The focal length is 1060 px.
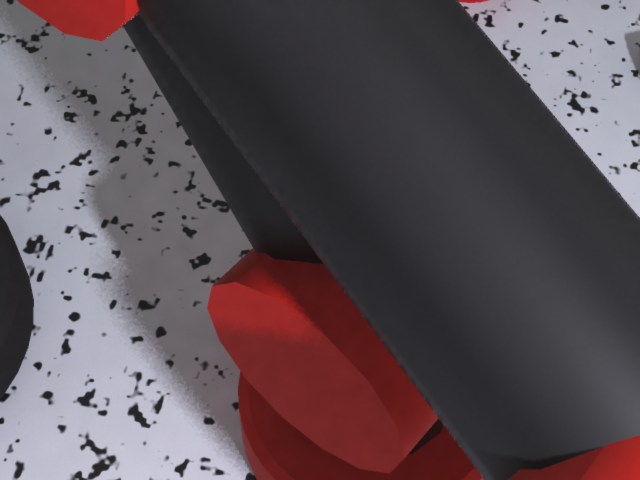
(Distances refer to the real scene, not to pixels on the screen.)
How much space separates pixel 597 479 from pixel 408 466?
207mm

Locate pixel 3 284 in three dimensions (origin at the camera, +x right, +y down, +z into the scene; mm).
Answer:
(-133, 19, 446)

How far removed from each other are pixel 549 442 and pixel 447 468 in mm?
196

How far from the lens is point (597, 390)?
0.685 ft

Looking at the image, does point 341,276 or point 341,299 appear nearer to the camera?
point 341,276

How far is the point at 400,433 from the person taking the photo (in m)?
0.32

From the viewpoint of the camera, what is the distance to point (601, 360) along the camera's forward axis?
8.25 inches

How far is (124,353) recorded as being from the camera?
468mm

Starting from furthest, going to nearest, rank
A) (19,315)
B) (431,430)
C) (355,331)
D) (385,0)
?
(19,315) > (431,430) > (355,331) > (385,0)

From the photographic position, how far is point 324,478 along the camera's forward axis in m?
0.40

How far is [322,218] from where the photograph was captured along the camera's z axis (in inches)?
9.30

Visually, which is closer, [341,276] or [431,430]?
[341,276]

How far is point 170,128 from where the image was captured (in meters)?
0.54

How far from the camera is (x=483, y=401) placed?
22.0 centimetres

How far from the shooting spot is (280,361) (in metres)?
0.34

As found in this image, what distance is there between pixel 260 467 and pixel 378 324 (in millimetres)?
192

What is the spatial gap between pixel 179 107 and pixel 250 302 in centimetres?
6.5

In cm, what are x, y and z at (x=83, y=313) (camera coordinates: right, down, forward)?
(-10.7, 3.3, 47.9)

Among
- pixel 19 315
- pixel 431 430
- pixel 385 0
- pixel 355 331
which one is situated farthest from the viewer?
pixel 19 315

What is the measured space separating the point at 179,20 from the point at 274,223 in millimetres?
85

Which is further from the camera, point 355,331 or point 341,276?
point 355,331

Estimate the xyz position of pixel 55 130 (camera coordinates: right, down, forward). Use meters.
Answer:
(-0.134, -0.056, 0.539)

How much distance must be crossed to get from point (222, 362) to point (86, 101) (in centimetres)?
17.0
